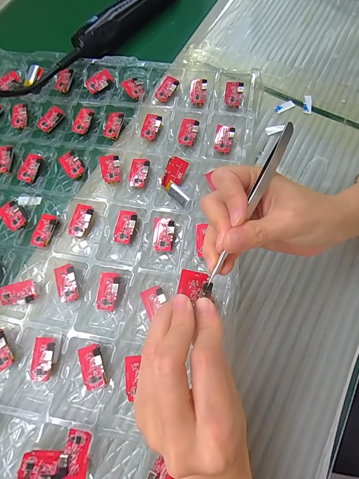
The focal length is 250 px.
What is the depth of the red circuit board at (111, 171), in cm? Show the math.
Edges: (110, 154), (110, 183)
Physical size ~ 3.4 cm
Size in pixels = 183 - 154 = 29 px
Distance = focal length * physical size / size in pixels = 250 * 3.4 / 29 = 29.3 cm
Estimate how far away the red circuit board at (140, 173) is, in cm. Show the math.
Edges: (142, 158), (135, 188)
Physical size ~ 3.5 cm
Size in pixels = sqrt((142 - 135)**2 + (188 - 158)**2) = 31 px
Distance = focal length * physical size / size in pixels = 250 * 3.5 / 31 = 28.2 cm
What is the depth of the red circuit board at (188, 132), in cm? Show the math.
Edges: (192, 119), (185, 145)
Physical size ~ 3.3 cm
Size in pixels = sqrt((192 - 185)**2 + (145 - 119)**2) = 27 px
Distance = focal length * physical size / size in pixels = 250 * 3.3 / 27 = 30.6 cm
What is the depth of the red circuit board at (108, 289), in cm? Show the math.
Edges: (111, 272), (104, 310)
Physical size ~ 3.8 cm
Size in pixels = sqrt((111 - 104)**2 + (310 - 272)**2) = 39 px
Distance = focal length * physical size / size in pixels = 250 * 3.8 / 39 = 24.4 cm
